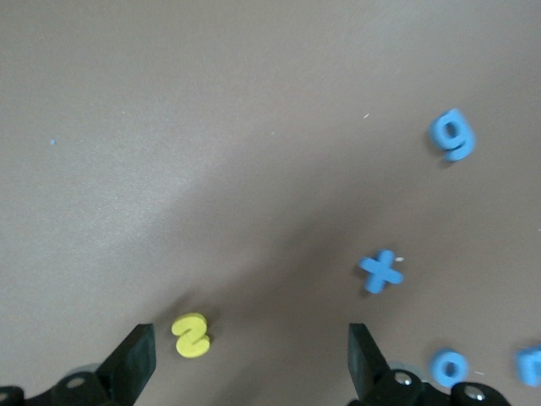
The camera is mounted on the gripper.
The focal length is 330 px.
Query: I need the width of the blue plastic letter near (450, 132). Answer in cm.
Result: 2.7 cm
